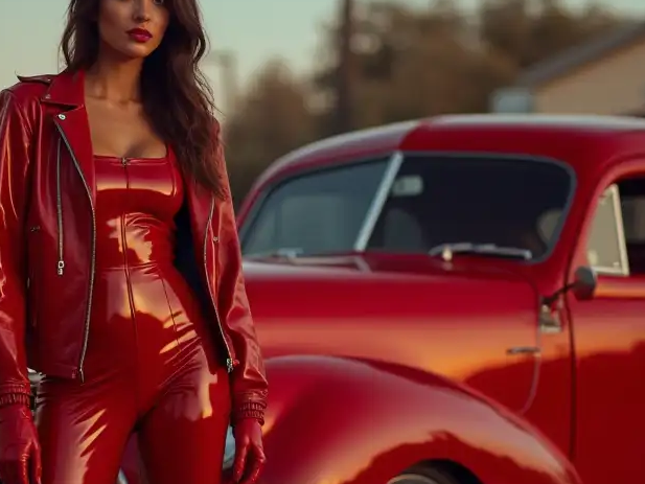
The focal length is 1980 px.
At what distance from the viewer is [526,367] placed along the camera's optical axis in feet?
20.7

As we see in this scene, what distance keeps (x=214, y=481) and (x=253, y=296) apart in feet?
5.85

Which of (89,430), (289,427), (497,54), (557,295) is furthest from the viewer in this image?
(497,54)

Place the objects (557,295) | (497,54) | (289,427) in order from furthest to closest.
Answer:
1. (497,54)
2. (557,295)
3. (289,427)

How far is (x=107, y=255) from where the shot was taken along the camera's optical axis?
4114 mm

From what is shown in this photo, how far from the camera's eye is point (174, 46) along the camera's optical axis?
4.30 metres

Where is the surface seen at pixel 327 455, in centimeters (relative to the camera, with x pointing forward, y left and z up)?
(533, -1, -57)

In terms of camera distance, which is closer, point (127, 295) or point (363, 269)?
point (127, 295)

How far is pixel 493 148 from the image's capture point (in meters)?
6.98

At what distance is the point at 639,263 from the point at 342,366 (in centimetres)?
199

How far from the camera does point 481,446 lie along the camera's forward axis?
18.8ft

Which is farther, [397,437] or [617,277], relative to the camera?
[617,277]

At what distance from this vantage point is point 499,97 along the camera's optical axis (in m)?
28.1

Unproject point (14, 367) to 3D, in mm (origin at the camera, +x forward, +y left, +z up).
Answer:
(3981, 621, -253)

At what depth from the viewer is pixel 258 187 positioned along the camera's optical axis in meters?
7.80

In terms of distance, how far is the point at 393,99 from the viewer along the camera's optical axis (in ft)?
199

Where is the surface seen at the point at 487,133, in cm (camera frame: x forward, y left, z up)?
(704, -59, 39)

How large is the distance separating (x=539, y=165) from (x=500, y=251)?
42cm

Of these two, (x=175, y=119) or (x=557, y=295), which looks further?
(x=557, y=295)

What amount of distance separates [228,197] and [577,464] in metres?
2.37

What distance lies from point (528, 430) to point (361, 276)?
0.75 meters

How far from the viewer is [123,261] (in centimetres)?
413

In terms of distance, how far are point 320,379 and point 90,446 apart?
1537mm
